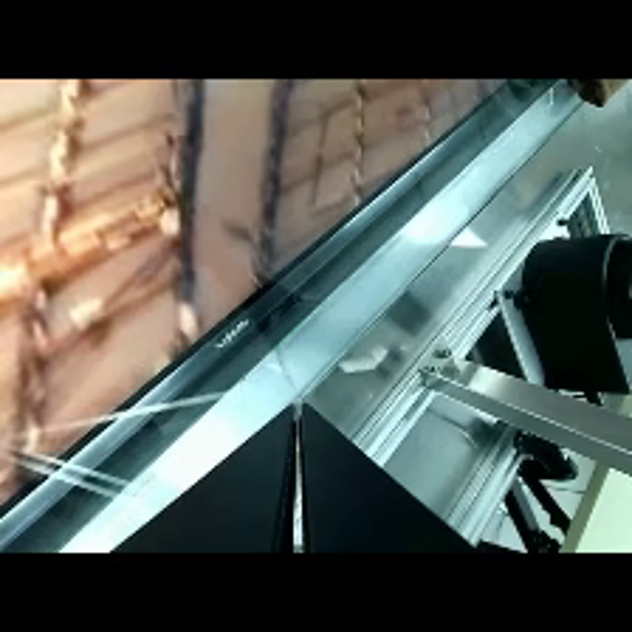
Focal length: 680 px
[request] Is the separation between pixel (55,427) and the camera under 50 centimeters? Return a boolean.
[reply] True
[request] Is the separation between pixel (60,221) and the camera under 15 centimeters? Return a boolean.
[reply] False
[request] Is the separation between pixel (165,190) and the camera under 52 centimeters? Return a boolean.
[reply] True
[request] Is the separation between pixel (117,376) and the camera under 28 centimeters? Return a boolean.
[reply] False
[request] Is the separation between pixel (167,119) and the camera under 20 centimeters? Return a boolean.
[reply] False
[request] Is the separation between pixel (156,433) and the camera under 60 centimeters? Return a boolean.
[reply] True
